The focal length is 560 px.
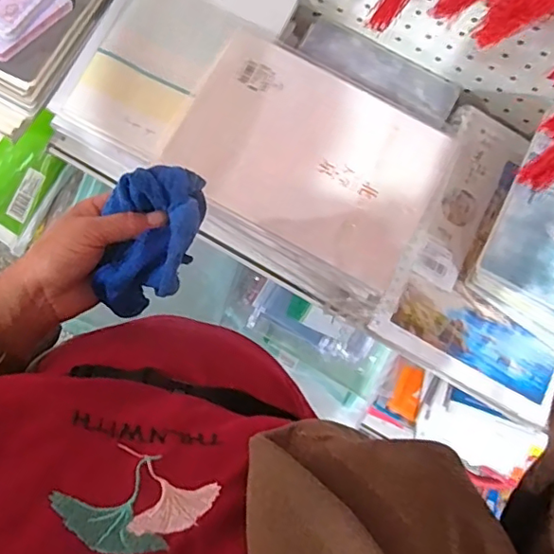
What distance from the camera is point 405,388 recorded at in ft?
3.026

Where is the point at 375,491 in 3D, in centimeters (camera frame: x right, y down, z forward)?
(3.7, 8.8, 25.1)

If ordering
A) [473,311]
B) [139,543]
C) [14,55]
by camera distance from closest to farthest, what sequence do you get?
[139,543] < [14,55] < [473,311]

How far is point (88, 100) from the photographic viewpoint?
1.912 feet

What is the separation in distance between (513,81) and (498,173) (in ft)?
0.325

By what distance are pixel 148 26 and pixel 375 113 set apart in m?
0.277

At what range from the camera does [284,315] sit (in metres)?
0.847

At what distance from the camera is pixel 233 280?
832 mm

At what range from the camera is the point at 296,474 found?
0.240m

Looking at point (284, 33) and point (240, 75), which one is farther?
point (284, 33)

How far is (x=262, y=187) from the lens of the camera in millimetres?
555

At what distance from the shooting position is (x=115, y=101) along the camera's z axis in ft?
1.919

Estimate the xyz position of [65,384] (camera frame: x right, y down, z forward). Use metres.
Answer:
(-0.120, 0.060, 0.301)

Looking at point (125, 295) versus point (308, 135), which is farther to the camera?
point (308, 135)

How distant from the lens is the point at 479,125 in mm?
685

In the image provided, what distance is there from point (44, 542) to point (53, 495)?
0.021 meters

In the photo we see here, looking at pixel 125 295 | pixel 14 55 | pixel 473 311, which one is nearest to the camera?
pixel 125 295

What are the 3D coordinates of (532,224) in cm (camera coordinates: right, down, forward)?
(24.4, -5.5, 61.8)

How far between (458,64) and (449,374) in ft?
1.125

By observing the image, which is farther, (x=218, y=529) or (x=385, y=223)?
(x=385, y=223)

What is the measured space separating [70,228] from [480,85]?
0.508 m

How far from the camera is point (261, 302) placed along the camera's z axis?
0.841 meters

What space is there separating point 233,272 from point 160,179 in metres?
0.426
